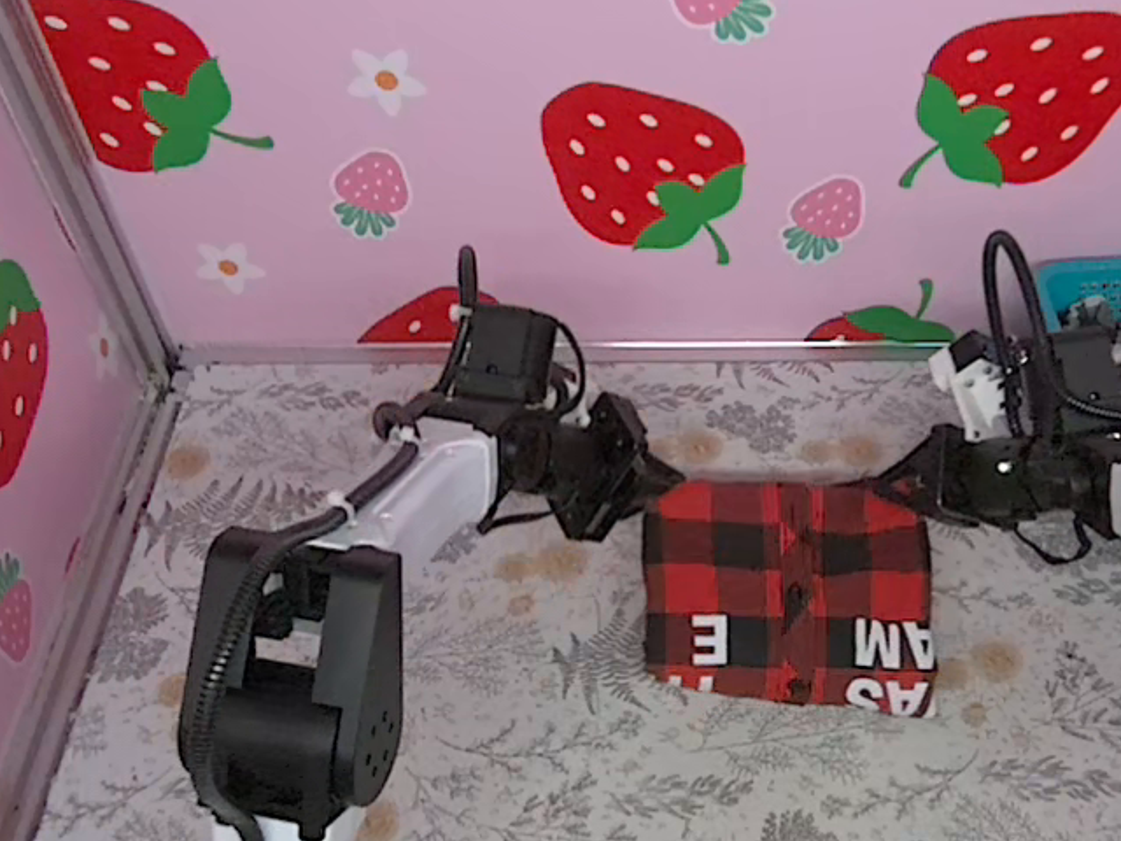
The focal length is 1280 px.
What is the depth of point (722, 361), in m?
1.222
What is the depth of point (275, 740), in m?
0.602
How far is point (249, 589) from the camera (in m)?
0.533
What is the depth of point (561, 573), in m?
1.083
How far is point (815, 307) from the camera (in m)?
1.229
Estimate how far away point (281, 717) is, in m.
0.605
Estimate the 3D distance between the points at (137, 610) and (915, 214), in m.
0.749
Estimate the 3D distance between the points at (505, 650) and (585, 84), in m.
0.468
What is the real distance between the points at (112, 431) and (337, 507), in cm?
69.1
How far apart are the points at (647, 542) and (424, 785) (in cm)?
24.6
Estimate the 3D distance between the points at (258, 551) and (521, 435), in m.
0.243
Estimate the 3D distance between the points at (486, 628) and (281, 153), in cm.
44.7
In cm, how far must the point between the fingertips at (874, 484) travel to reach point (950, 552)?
10.7
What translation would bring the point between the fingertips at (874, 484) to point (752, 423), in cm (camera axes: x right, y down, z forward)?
-9.3, -5.6, 14.7
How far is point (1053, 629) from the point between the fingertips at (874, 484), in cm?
18.8
